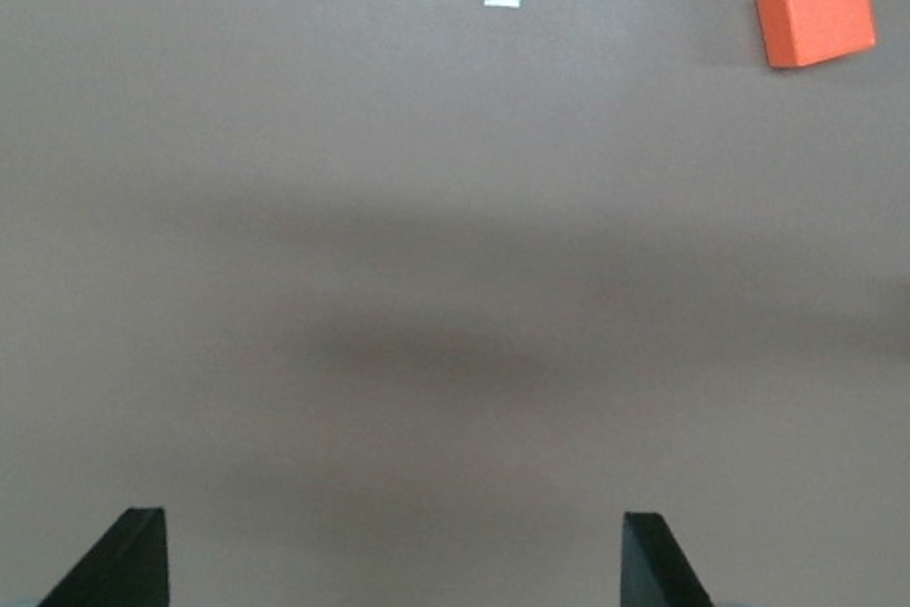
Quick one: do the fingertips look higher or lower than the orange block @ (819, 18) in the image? lower
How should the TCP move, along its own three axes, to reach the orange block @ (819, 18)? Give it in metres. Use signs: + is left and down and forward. -0.235, -0.166, +0.316
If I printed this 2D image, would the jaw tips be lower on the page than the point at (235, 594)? no
